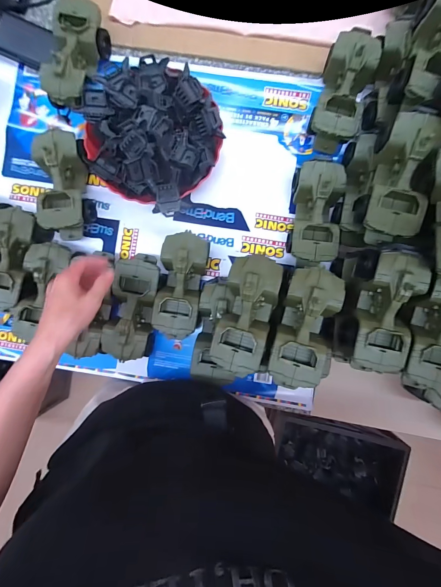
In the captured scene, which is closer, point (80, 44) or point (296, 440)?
point (80, 44)

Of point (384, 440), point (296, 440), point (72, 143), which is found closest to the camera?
point (72, 143)

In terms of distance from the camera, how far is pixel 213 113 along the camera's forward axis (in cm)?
47.0

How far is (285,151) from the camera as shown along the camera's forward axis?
1.780 feet

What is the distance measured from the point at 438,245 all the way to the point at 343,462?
0.948 meters

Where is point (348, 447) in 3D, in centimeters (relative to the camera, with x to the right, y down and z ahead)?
(46.4, 55.7, 101.1)

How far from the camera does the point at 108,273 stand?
1.275 ft

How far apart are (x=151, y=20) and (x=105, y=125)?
0.260m

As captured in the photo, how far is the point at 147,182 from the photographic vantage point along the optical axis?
19.64 inches

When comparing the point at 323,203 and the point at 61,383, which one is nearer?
the point at 323,203

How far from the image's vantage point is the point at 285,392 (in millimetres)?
827

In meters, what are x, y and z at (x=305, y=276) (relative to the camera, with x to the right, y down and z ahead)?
(0.125, -0.025, 0.412)

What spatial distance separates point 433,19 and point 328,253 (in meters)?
0.360

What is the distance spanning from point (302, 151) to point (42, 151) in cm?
46.5

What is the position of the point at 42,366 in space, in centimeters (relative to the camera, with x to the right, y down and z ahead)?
(-19.5, 8.1, 30.8)

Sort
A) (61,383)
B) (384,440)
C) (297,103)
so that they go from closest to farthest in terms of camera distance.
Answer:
1. (297,103)
2. (384,440)
3. (61,383)

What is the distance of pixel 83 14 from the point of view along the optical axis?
483 millimetres

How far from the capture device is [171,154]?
471 millimetres

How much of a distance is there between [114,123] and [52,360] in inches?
15.78

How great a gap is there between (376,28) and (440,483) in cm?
166.9

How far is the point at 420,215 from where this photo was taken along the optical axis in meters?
0.399

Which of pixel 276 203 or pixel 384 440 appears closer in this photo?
pixel 276 203

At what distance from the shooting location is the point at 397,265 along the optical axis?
394 millimetres
